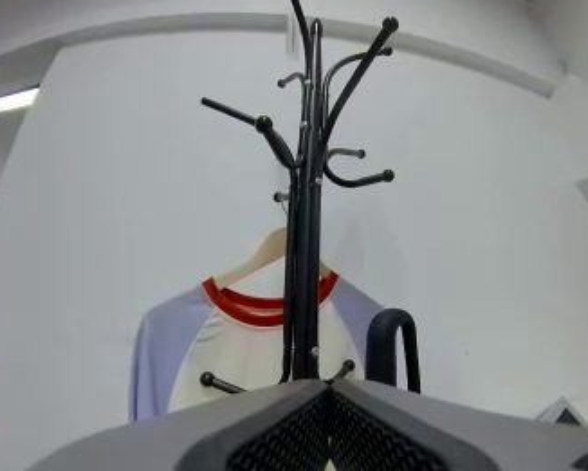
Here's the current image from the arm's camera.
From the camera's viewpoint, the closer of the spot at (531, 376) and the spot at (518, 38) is the spot at (531, 376).
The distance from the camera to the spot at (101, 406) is 59 cm.
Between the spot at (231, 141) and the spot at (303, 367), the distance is 69 cm.
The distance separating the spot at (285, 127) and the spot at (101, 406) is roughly 97 cm.
